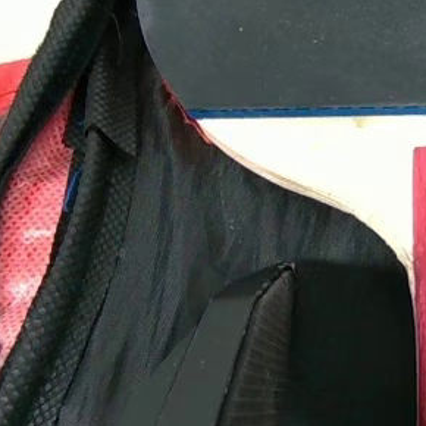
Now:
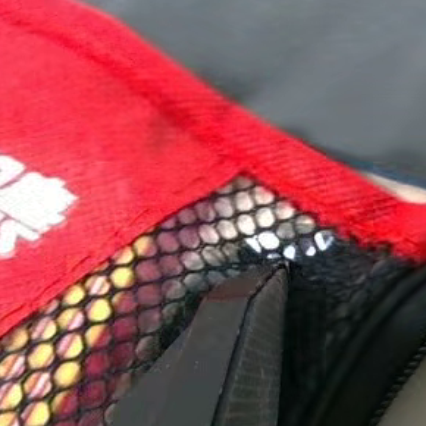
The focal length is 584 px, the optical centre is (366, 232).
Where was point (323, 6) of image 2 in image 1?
out of view
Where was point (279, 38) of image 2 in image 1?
out of view
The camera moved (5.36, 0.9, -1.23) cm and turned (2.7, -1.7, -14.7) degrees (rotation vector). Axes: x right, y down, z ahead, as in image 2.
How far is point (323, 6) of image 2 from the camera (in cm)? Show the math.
Match in image 1: out of view, so can't triangulate
Estimated depth ≈ 12.6 cm
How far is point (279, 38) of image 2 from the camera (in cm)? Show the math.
Match in image 1: out of view, so can't triangulate
Estimated depth ≈ 12.4 cm
